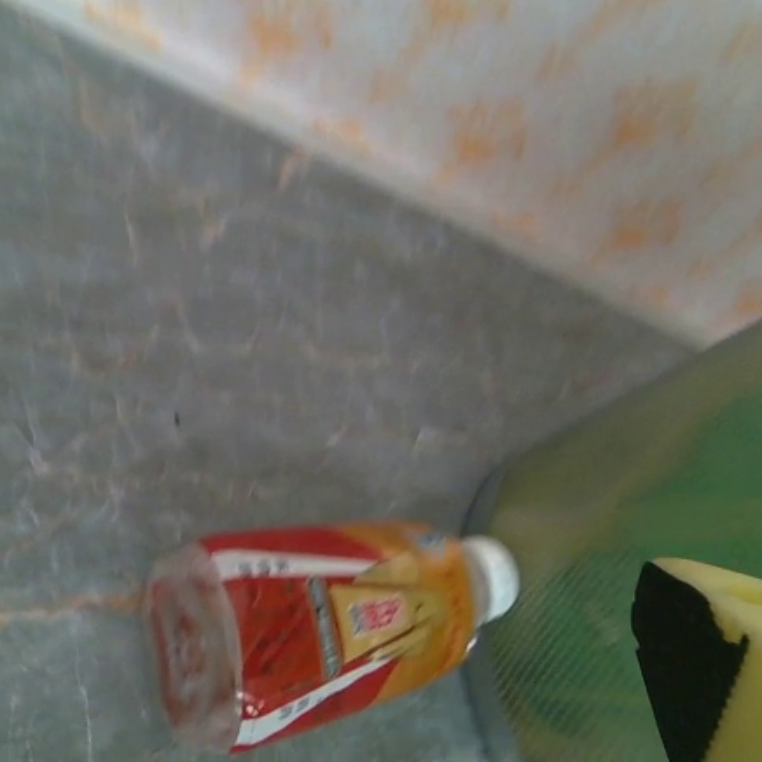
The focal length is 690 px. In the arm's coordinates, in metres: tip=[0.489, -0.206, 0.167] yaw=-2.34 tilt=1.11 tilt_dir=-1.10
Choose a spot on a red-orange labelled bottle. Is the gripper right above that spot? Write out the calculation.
Red-orange labelled bottle: at (315, 631)
Going straight down, the gripper lands at: (36, 689)
Gap right in the image ≈ 0.058 m
Gap up in the image ≈ 0.013 m
Image right, in the arm's axes = (cos(yaw), sin(yaw)) = (cos(-2.34), sin(-2.34)) = (-0.696, -0.718)
Image up, in the arm's axes = (-sin(yaw), cos(yaw)) = (0.718, -0.696)
Move = gap right × image right + gap up × image up = 0.058 × (-0.696, -0.718) + 0.013 × (0.718, -0.696) = (-0.031, -0.051) m
Target = tip + move = (0.489, -0.206) + (-0.031, -0.051) = (0.458, -0.257) m
Length of the move = √((-0.031)² + (-0.051)²) = 0.060 m
Lined up (within 0.02 m)? 0.060 ≥ 0.02, so no
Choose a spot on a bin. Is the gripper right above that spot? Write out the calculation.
Bin: at (699, 465)
Going straight down, the gripper lands at: (36, 689)
Gap right in the image ≈ 0.169 m
Gap up in the image ≈ 0.064 m
Image right, in the arm's axes = (cos(yaw), sin(yaw)) = (cos(-2.34), sin(-2.34)) = (-0.696, -0.718)
Image up, in the arm's axes = (-sin(yaw), cos(yaw)) = (0.718, -0.696)
Move = gap right × image right + gap up × image up = 0.169 × (-0.696, -0.718) + 0.064 × (0.718, -0.696) = (-0.072, -0.166) m
Target = tip + move = (0.489, -0.206) + (-0.072, -0.166) = (0.417, -0.372) m
Length of the move = √((-0.072)² + (-0.166)²) = 0.181 m
Lined up (within 0.02 m)? 0.181 ≥ 0.02, so no
